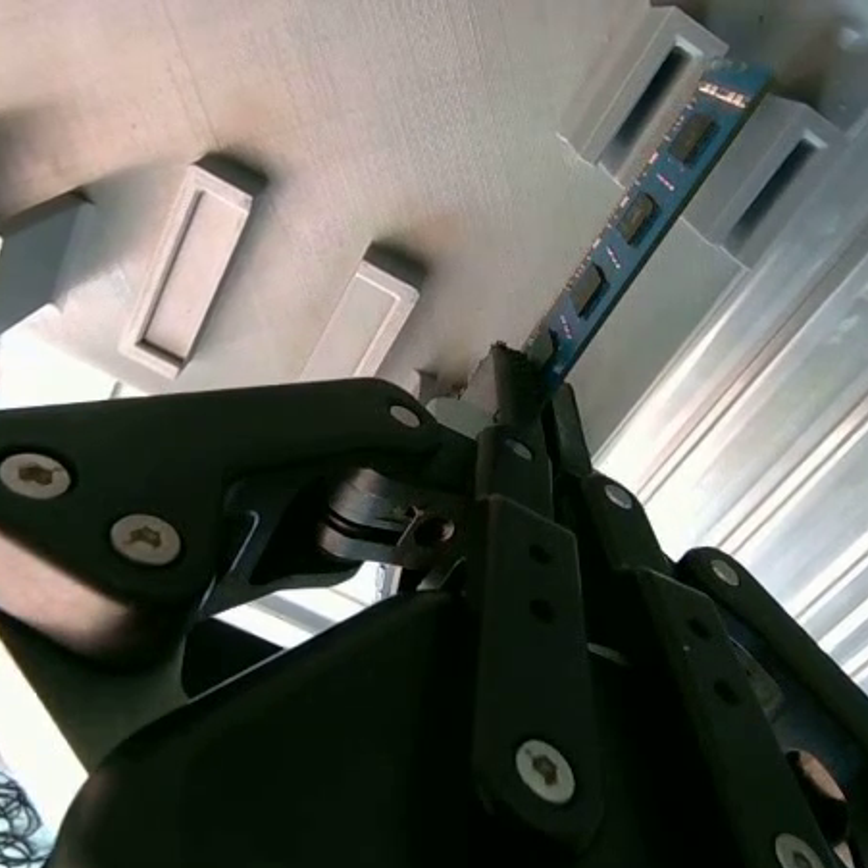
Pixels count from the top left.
Q: Depth to the grey fixture block at column 212, row 206, please.
[A] 19 cm
[B] 11 cm
[C] 32 cm
A: [A]
